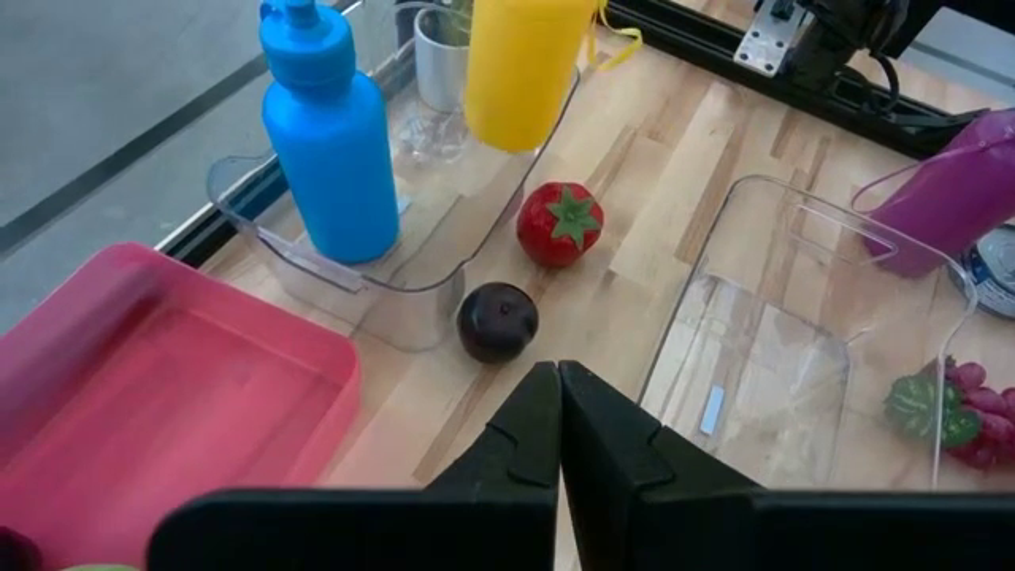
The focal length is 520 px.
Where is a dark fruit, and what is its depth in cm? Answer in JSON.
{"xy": [498, 314], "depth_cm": 34.7}
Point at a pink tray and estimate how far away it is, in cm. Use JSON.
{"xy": [181, 390], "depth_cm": 34.5}
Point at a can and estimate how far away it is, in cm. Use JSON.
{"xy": [988, 259], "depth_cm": 44.9}
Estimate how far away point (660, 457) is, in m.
0.066
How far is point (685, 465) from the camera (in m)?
0.063
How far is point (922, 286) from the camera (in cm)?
44.2
